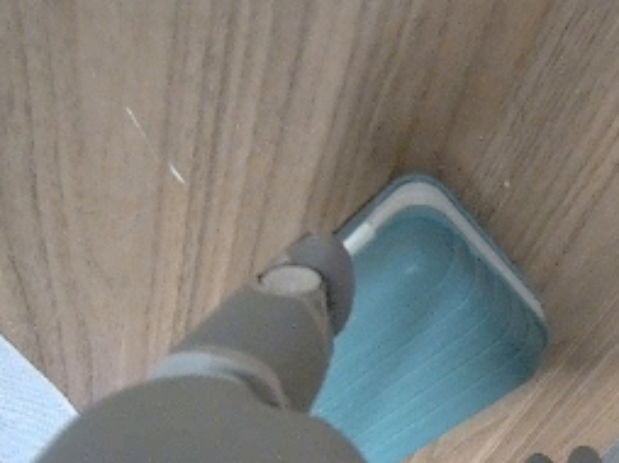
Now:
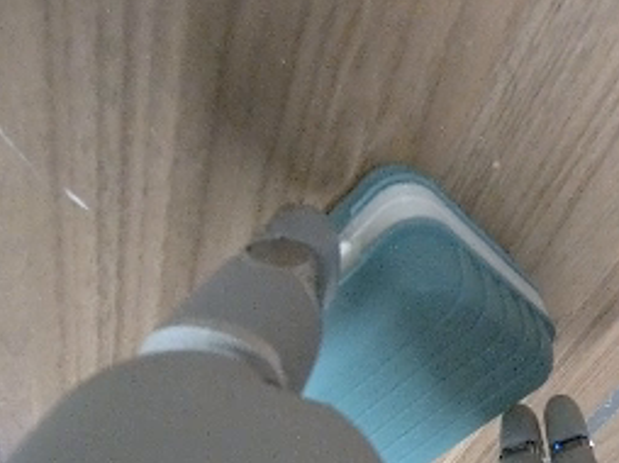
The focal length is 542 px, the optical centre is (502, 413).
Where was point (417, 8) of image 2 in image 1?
[441, 48]
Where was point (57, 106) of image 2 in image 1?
[172, 100]
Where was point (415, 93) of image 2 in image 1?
[439, 116]
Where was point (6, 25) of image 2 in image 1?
[147, 39]
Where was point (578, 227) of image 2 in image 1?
[584, 252]
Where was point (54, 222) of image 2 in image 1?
[159, 190]
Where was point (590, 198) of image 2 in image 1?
[595, 226]
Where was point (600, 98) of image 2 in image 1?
[598, 135]
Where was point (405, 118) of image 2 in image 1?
[431, 135]
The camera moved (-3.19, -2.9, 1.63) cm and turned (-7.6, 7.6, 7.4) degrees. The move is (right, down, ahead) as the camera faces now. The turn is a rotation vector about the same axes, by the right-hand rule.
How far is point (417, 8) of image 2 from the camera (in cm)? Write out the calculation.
In image 1: (441, 48)
Lens distortion: small, but non-square pixels can throw off triangulation
Depth ≈ 12.3 cm
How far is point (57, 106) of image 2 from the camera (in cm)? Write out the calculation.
In image 1: (172, 100)
Lens distortion: small, but non-square pixels can throw off triangulation
Depth ≈ 11.6 cm
